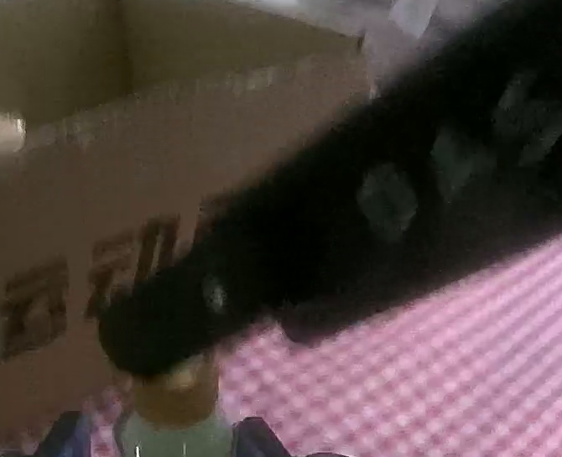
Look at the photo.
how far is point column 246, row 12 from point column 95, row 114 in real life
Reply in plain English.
The distance is about 16.1 cm.
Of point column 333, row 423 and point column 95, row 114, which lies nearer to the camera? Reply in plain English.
Going with point column 333, row 423.
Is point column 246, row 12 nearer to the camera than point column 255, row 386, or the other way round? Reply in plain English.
Point column 255, row 386 is the nearer one.
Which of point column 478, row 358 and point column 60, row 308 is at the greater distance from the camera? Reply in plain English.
Point column 478, row 358, I'd say.
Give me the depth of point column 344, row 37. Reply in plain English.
That's 23.4 cm.
